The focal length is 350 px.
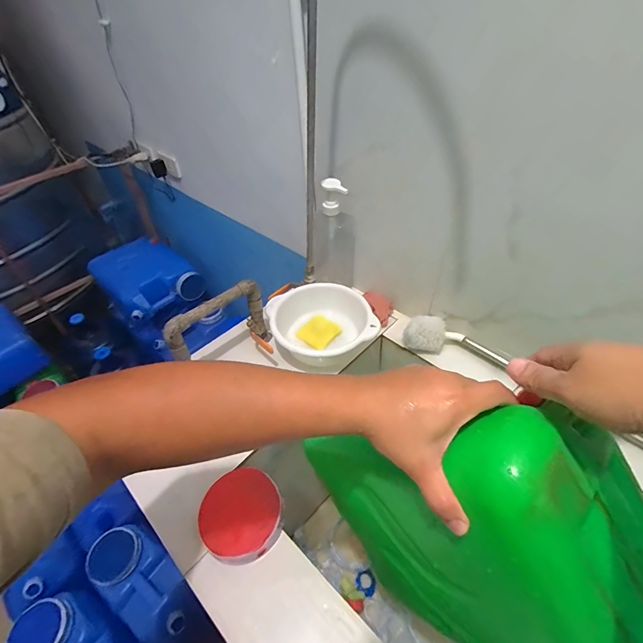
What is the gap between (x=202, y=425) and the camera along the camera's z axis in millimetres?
282

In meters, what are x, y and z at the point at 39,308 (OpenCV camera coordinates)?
(-1.195, -0.057, 1.483)

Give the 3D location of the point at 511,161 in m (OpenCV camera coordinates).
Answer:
(0.290, -0.244, 0.534)

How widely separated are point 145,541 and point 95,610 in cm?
17.1

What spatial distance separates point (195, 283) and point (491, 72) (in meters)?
1.246

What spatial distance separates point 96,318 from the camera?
63.70 inches

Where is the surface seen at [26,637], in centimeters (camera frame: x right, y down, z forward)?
(-65.5, 70.3, 77.8)

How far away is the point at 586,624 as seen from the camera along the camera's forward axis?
25.9 cm

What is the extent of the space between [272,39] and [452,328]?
42.29 inches

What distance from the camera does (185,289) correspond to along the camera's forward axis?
1.444 m

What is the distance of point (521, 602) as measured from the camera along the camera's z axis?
0.947 ft

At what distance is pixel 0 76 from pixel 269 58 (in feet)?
3.513

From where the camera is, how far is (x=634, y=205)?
0.457 meters

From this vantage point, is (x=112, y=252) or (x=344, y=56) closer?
(x=344, y=56)

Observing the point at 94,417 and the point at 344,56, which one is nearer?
the point at 94,417

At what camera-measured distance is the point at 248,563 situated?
47.9 cm

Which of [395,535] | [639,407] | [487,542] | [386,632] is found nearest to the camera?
[639,407]

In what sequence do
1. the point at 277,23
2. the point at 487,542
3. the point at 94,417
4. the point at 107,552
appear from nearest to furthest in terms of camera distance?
the point at 94,417 → the point at 487,542 → the point at 107,552 → the point at 277,23

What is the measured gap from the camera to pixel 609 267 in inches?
19.55

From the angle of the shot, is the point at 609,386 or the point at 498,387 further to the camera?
the point at 498,387

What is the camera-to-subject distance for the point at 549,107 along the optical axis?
48.1 centimetres

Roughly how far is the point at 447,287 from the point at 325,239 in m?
0.278

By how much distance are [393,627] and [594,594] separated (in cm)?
63.7
